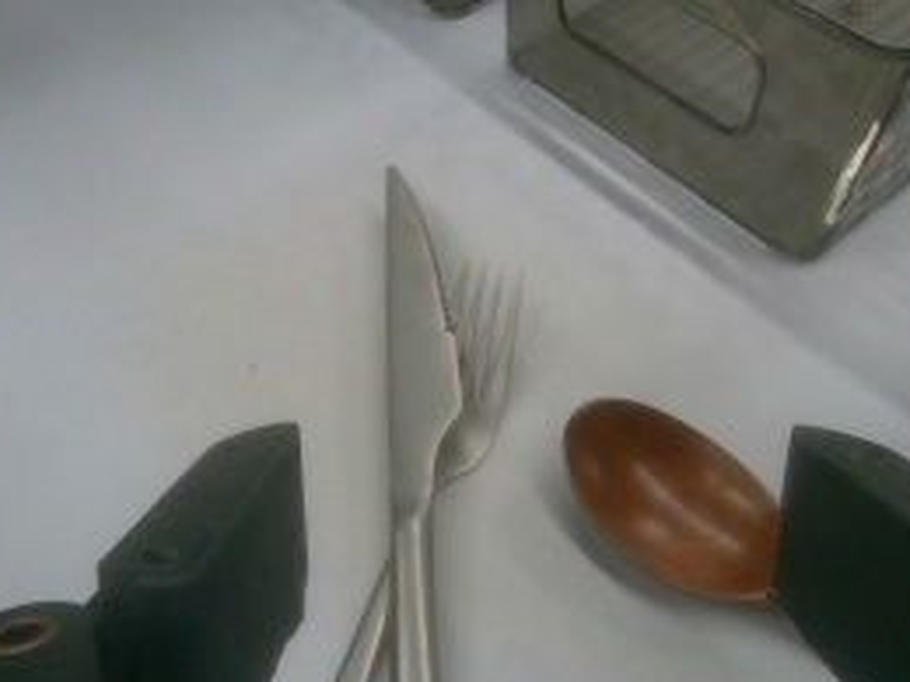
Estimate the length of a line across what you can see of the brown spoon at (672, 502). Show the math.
Physical size ≈ 3.7 cm
Opposite edges: (634, 561), (712, 444)
Apparent size = sqrt((712 - 634)^2 + (561 - 444)^2) = 141 px
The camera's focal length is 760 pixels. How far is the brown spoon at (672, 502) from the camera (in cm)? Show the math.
Distance = focal length * physical size / apparent size = 760 * 3.7 / 141 = 19.9 cm
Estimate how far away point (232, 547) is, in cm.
7.6
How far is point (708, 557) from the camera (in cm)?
18.5
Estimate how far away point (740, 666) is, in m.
0.187
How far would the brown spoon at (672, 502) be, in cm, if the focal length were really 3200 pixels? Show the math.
Distance = focal length * physical size / apparent size = 3200 * 3.7 / 141 = 84.0 cm
